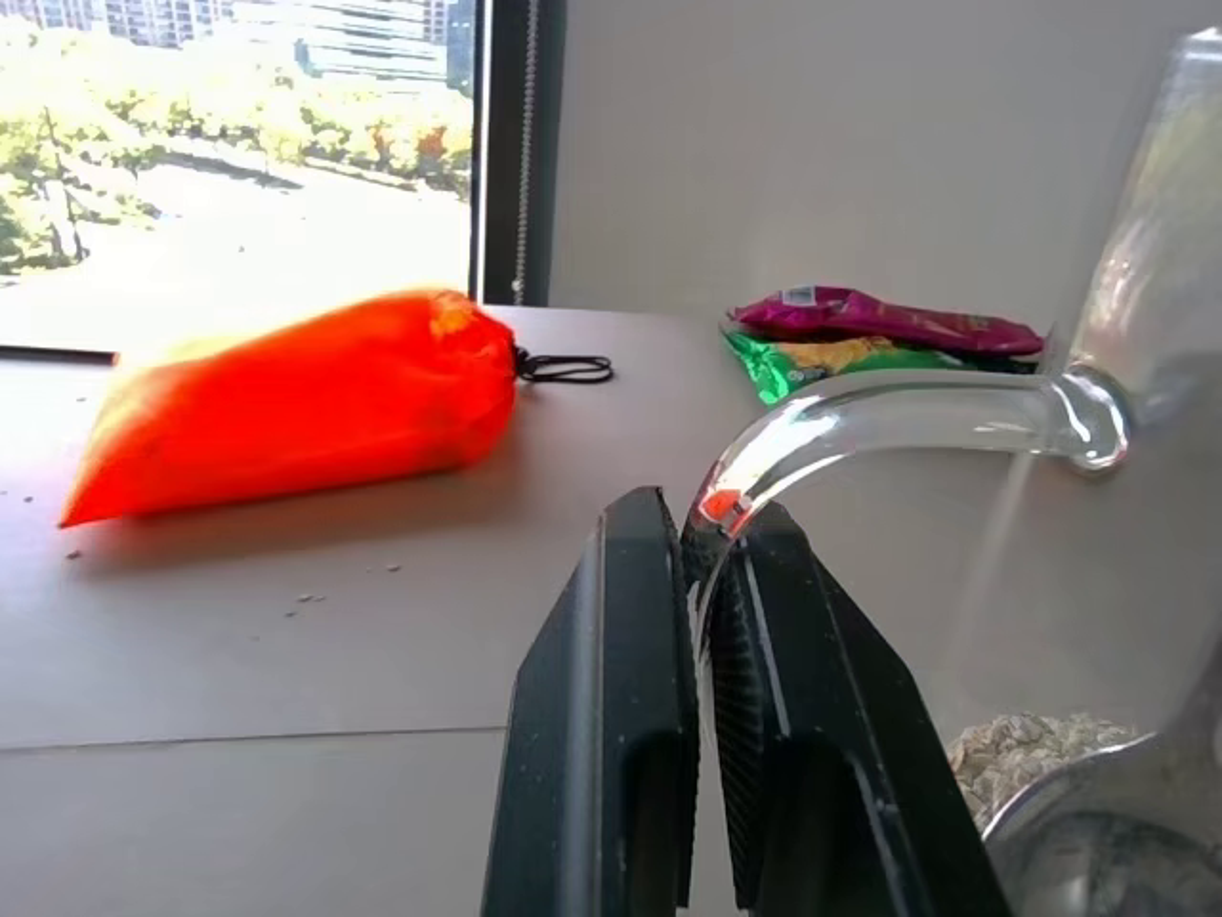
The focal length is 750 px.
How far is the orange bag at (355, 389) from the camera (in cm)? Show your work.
True size ≈ 16.3 cm
Opposite edges: (90, 431), (514, 364)
Size in pixels = √((514 − 90)² + (431 − 364)²) = 429 px
Depth = focal length × true size ÷ size in pixels = 750 × 16.3 ÷ 429 = 28.5 cm
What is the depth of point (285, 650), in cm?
20.6
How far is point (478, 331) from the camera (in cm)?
32.8
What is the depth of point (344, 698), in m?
0.19
